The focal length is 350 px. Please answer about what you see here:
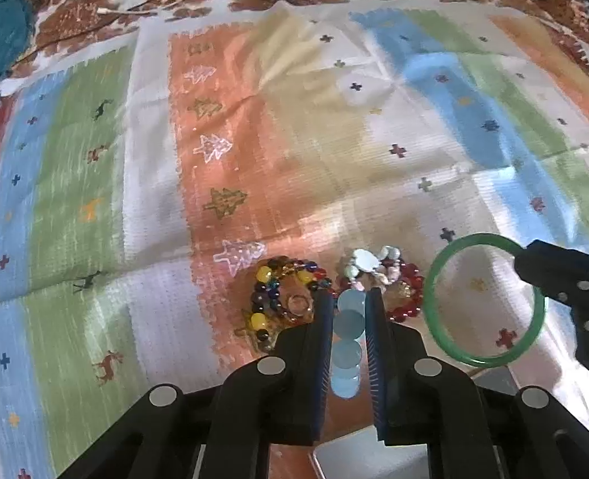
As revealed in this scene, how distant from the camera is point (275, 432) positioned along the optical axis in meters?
0.067

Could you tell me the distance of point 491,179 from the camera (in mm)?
327

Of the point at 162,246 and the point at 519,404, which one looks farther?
the point at 162,246

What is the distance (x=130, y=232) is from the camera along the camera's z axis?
304 millimetres

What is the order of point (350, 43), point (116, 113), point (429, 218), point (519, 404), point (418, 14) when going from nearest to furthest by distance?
1. point (519, 404)
2. point (429, 218)
3. point (116, 113)
4. point (350, 43)
5. point (418, 14)

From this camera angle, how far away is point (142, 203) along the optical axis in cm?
32.0

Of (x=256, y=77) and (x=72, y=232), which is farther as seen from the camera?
(x=256, y=77)

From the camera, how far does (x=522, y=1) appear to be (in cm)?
60.4

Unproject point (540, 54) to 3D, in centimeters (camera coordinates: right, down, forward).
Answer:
(48.9, -37.6, 50.5)

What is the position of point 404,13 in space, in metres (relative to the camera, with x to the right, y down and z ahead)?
(0.189, -0.414, 0.520)

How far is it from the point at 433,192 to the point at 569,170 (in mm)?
233

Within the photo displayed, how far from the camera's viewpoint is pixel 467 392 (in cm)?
6.4

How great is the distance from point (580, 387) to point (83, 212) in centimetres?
50.8

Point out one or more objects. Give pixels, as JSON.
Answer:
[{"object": "pale blue bead bracelet", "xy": [346, 353]}, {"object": "multicoloured bead bracelet", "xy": [280, 290]}]

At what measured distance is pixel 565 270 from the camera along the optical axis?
5.08 inches

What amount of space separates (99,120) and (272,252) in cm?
28.9

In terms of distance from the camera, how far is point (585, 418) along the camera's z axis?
203mm

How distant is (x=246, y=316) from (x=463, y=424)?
0.762 feet
